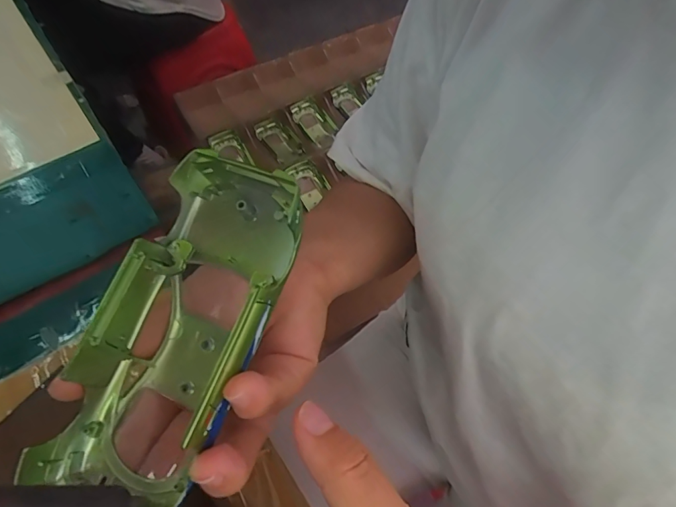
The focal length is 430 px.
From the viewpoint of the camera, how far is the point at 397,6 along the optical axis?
2.337 m

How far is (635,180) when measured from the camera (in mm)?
159

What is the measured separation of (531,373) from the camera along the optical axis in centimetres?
19.7

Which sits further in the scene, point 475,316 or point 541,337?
point 475,316

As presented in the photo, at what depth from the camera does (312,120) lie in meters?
0.806

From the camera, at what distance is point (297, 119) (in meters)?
0.791

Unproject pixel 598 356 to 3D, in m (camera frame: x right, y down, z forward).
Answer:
(0.106, 0.042, 0.174)

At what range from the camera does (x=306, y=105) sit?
0.800m

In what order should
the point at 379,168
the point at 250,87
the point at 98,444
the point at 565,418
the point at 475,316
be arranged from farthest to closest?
the point at 250,87 → the point at 379,168 → the point at 475,316 → the point at 565,418 → the point at 98,444

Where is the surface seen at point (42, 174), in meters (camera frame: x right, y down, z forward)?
(-0.229, -0.061, 0.332)

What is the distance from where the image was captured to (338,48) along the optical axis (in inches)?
36.12

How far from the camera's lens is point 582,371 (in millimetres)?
179

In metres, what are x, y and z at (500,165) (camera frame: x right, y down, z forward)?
(0.075, -0.041, 0.198)

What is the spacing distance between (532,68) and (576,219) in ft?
0.225

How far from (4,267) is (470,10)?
1.063 ft

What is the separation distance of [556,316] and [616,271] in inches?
1.22

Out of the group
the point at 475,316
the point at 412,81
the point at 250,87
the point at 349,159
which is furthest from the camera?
the point at 250,87

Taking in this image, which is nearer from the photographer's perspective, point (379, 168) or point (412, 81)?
point (412, 81)

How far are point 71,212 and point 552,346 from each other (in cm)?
32.2

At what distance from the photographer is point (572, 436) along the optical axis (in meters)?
0.185

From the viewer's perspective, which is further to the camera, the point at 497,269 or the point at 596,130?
the point at 497,269

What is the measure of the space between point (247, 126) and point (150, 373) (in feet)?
2.060

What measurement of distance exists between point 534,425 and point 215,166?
0.187 meters
